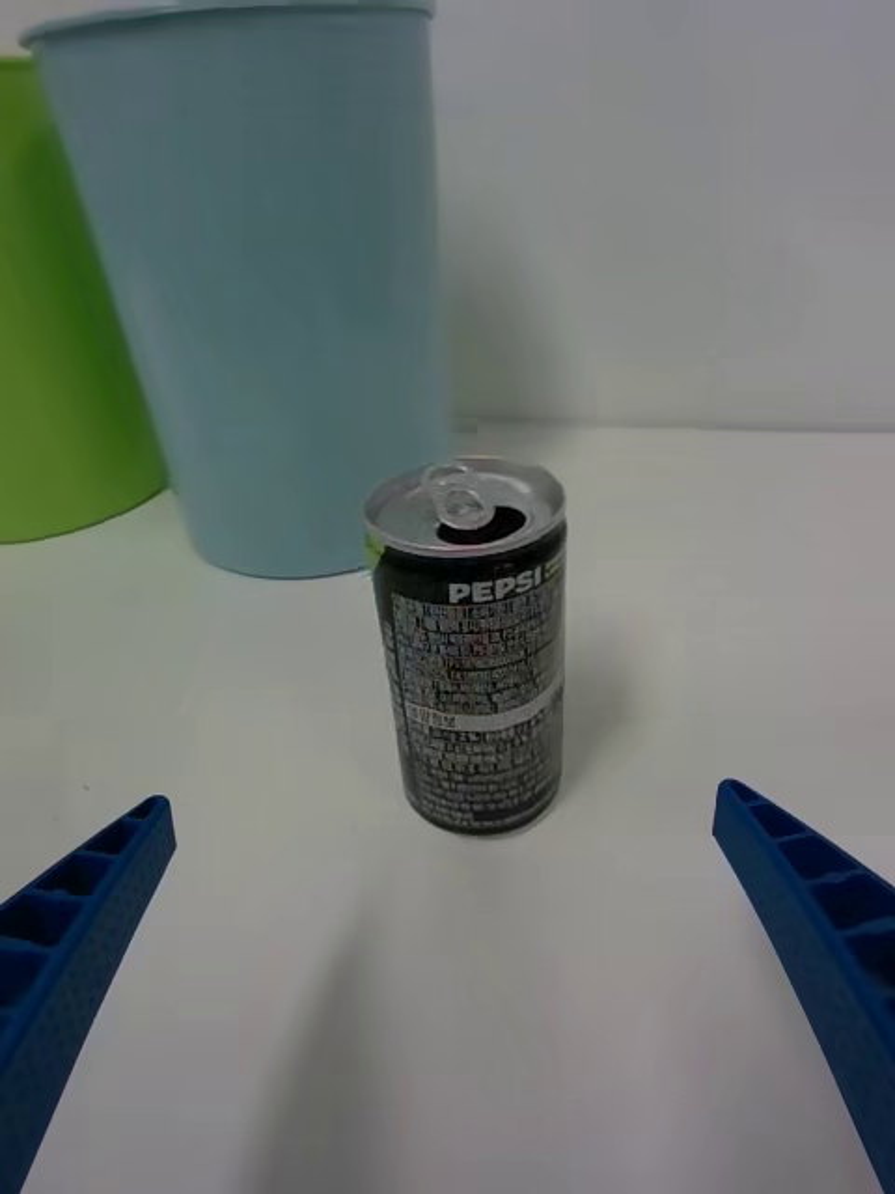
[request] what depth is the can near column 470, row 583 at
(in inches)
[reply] 6.8 in.
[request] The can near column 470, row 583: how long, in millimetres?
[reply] 111 mm.
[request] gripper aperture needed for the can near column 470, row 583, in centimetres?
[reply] 4.9 cm.
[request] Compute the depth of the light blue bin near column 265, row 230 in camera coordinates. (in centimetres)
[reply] 27.1 cm.
